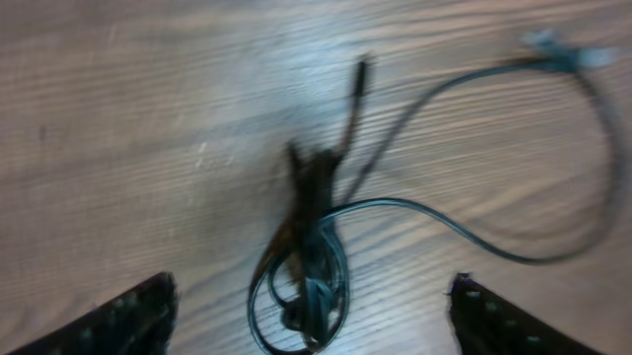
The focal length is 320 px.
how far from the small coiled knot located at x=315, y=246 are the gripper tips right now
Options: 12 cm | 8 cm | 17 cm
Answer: 12 cm
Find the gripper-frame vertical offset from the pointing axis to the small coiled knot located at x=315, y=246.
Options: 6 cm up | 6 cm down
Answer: 6 cm down
